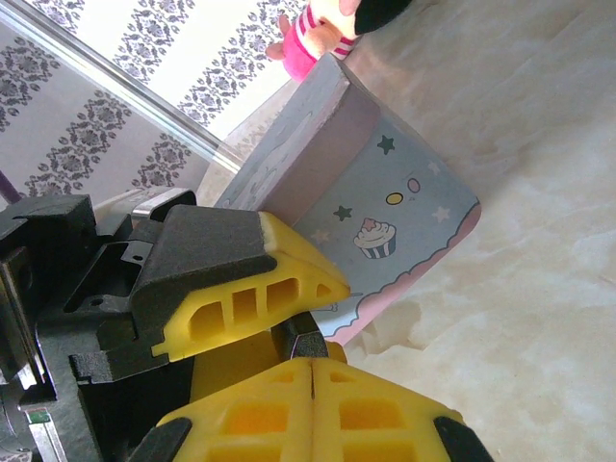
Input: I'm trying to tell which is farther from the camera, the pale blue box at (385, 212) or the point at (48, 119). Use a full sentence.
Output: Given the pale blue box at (385, 212) and the point at (48, 119), the farther one from the lens is the point at (48, 119).
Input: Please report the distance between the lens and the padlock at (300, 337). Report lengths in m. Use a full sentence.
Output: The camera sees the padlock at (300, 337) at a depth of 0.116 m.
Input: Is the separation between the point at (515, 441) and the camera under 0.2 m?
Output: Yes
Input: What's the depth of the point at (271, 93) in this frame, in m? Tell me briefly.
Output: The point at (271, 93) is at a depth of 0.659 m.
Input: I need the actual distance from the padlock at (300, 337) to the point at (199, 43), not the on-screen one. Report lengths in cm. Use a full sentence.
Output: A string stretched from the padlock at (300, 337) to the point at (199, 43) would measure 62.4 cm.
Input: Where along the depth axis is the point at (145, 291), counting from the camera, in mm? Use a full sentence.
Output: The z-distance from the camera to the point at (145, 291) is 98 mm.
